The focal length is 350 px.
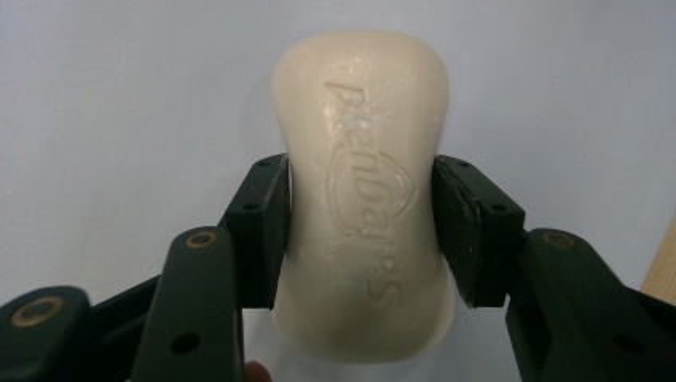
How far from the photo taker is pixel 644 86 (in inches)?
4.76

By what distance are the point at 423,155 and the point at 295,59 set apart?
0.040 metres

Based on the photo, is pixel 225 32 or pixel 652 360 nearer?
pixel 652 360

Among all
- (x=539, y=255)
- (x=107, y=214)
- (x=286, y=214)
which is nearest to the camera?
(x=539, y=255)

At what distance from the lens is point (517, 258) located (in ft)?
0.242

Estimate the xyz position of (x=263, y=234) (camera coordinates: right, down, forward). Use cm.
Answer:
(-1.6, 0.9, 7.5)

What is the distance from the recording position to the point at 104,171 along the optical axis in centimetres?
11.6

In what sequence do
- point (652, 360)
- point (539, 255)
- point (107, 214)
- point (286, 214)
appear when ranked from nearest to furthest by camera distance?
1. point (652, 360)
2. point (539, 255)
3. point (286, 214)
4. point (107, 214)

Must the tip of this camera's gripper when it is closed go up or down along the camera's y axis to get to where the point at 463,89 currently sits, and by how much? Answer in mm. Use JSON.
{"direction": "up", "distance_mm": 31}

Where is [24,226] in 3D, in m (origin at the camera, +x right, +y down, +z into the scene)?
(-0.105, 0.012, 0.115)

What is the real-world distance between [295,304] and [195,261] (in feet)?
0.103

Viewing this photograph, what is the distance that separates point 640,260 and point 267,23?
0.499 ft

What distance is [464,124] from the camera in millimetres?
119

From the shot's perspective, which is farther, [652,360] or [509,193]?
[509,193]

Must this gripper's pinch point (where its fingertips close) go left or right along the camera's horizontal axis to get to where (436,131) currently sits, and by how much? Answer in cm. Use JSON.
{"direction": "right", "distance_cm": 2.1}

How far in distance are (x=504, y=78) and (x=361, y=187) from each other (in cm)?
7.6

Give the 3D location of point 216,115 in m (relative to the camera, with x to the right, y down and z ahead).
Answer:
(-0.042, -0.026, 0.118)

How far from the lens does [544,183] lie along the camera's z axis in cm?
11.9

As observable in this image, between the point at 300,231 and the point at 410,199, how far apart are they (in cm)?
2.9

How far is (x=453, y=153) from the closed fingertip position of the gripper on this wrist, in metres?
0.037

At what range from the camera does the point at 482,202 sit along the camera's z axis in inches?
2.98

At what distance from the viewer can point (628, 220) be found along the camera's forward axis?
118mm

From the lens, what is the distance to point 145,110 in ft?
0.386

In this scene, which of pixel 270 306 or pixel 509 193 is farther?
pixel 509 193

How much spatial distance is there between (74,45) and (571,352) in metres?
0.161

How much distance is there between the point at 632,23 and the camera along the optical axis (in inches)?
4.81

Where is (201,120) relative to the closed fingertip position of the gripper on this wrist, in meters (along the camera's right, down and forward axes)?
(-0.051, -0.020, 0.010)
